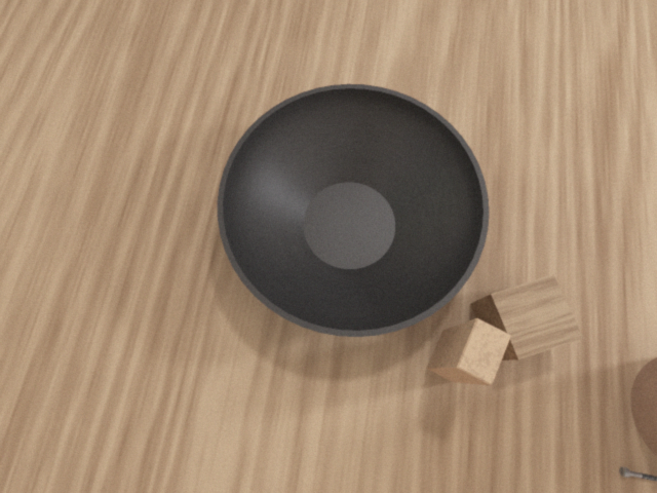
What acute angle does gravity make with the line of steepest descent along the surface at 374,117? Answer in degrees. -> 40
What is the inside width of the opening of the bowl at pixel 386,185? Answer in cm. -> 15.7
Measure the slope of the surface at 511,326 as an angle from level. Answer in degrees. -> 1
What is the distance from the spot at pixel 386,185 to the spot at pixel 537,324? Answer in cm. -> 13.3
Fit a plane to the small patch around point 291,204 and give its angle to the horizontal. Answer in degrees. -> 34
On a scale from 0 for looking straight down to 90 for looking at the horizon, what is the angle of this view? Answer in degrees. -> 17
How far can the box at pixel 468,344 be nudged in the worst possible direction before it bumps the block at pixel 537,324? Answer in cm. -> 1.1
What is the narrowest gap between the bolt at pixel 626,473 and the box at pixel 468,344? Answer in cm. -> 10.9
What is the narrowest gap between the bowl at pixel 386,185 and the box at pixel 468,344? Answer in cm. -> 1.4
